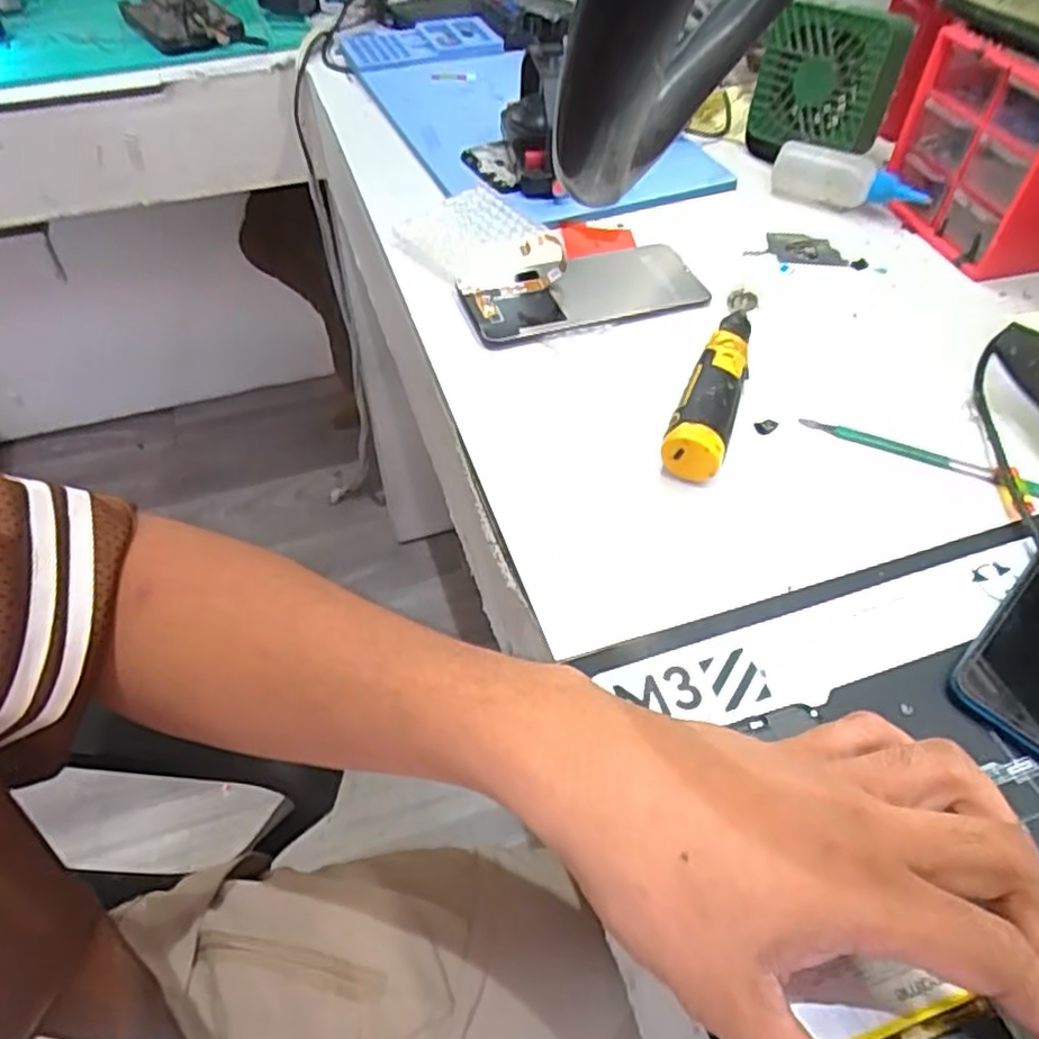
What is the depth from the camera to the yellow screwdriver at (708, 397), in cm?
43.4
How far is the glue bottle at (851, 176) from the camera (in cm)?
58.2
